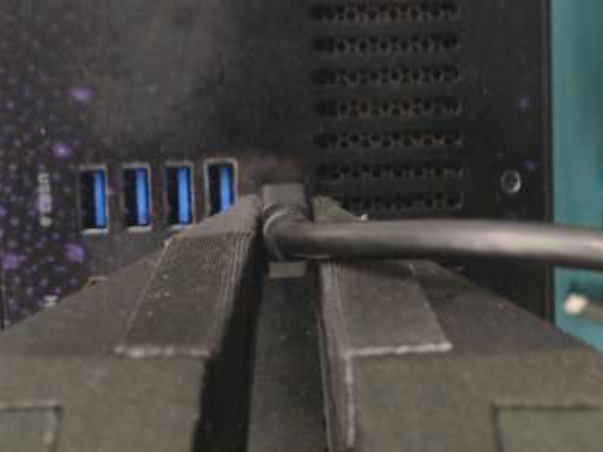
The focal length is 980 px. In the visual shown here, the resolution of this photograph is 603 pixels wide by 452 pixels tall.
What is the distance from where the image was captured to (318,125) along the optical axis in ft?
0.627

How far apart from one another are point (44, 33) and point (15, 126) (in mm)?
19

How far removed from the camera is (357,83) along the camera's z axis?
192mm

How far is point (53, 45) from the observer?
0.185 m

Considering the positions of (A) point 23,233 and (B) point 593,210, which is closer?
(A) point 23,233

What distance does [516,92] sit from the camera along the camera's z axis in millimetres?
194

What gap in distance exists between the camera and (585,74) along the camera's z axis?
39.0 cm

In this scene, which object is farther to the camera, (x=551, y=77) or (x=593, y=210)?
(x=593, y=210)

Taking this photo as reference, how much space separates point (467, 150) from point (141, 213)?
0.066 meters

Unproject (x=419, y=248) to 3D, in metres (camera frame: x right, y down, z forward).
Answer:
(0.014, 0.003, 0.120)

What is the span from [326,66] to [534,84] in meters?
0.042

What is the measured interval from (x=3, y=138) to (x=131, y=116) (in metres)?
0.024

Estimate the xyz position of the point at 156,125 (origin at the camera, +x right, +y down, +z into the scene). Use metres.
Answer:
(-0.028, -0.019, 0.188)

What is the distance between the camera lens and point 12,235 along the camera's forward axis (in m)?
0.187

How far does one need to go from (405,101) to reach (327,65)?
0.68 inches

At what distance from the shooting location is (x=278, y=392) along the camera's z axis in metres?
0.196

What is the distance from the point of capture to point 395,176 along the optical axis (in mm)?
196

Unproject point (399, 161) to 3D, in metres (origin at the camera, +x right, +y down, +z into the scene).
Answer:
(0.020, -0.013, 0.194)

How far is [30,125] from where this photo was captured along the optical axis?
0.609 feet

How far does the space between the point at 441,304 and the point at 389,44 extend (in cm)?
9.5

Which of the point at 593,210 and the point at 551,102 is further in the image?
the point at 593,210
